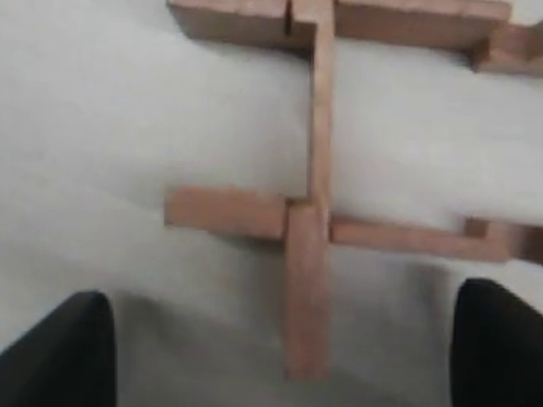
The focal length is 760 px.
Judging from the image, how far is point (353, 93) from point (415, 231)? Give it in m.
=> 0.029m.
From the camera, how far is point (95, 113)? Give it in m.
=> 0.133m.
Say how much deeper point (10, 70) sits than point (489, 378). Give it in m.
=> 0.027m.
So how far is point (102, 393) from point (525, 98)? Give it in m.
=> 0.086m.
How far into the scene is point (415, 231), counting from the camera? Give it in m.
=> 0.118m.
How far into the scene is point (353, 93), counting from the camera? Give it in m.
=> 0.134m.
